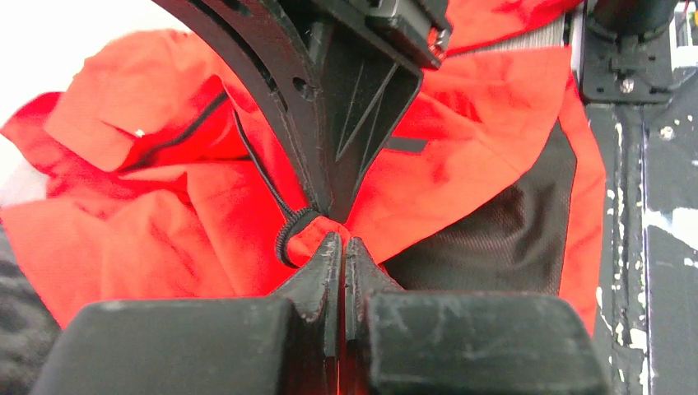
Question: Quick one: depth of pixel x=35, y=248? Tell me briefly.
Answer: Close to 299 millimetres.

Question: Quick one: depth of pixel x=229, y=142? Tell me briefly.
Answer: Close to 335 millimetres.

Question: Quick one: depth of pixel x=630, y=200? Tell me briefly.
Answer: Close to 288 millimetres.

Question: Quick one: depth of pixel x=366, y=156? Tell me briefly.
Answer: Close to 170 millimetres.

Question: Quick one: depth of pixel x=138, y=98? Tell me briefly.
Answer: Close to 424 millimetres.

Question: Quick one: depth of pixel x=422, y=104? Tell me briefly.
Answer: Close to 322 millimetres.

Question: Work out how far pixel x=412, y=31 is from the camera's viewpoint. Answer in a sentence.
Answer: The camera is 125 millimetres from pixel x=412, y=31.

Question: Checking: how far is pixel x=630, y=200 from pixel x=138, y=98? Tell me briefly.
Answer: About 517 millimetres.

